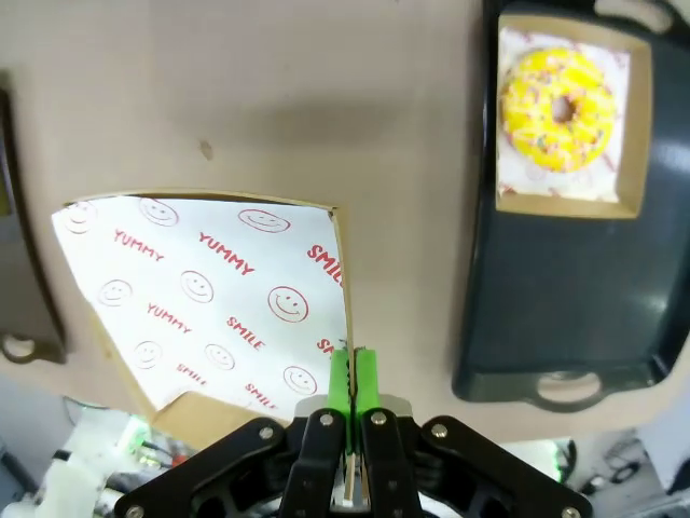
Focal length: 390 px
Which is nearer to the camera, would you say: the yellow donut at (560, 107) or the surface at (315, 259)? The surface at (315, 259).
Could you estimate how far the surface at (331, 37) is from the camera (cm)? 26.5 cm.
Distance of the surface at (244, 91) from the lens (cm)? 28.9 cm.
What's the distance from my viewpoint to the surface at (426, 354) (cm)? 38.8 cm.
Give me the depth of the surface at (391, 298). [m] 0.362 m.
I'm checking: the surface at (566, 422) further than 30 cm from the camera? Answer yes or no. Yes.
